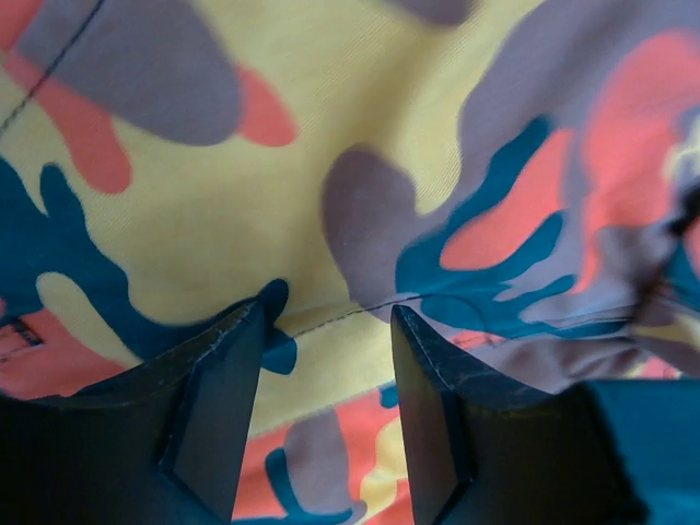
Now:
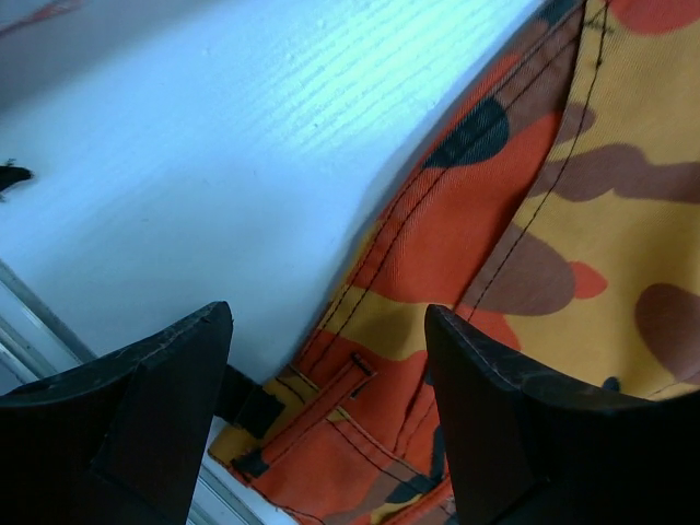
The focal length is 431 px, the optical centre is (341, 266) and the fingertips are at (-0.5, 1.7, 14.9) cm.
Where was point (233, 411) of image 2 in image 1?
out of view
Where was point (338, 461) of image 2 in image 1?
out of view
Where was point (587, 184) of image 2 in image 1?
out of view
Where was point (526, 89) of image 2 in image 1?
out of view
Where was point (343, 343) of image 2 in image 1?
out of view
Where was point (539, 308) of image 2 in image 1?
[176, 130]
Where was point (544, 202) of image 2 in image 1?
out of view
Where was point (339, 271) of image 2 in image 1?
out of view
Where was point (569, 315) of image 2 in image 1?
[226, 161]
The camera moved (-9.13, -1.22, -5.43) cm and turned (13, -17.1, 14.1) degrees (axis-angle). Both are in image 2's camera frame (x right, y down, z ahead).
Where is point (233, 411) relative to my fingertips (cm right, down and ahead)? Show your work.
Same point in image 1: out of view, so can't triangulate
Depth by eye: about 15.8 cm
Right of the camera = (x - centre x) * depth / focal length = (233 - 341) * 15.8 / 431 = -4.0 cm
Down from the camera = (y - centre y) * depth / focal length = (411 - 266) * 15.8 / 431 = 5.3 cm
Offset = (right, down, depth) - fingertips = (-4.0, 5.3, 15.8) - (-0.5, 1.7, 14.9) = (-3.5, 3.6, 0.9) cm
Between the fingers? no
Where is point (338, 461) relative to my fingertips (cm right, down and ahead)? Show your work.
Same point in image 1: out of view, so can't triangulate
Depth by eye: about 16.8 cm
Right of the camera = (x - centre x) * depth / focal length = (338 - 341) * 16.8 / 431 = -0.1 cm
Down from the camera = (y - centre y) * depth / focal length = (461 - 266) * 16.8 / 431 = 7.6 cm
Offset = (right, down, depth) - fingertips = (-0.1, 7.6, 16.8) - (-0.5, 1.7, 14.9) = (0.4, 5.9, 1.9) cm
Between the fingers? no
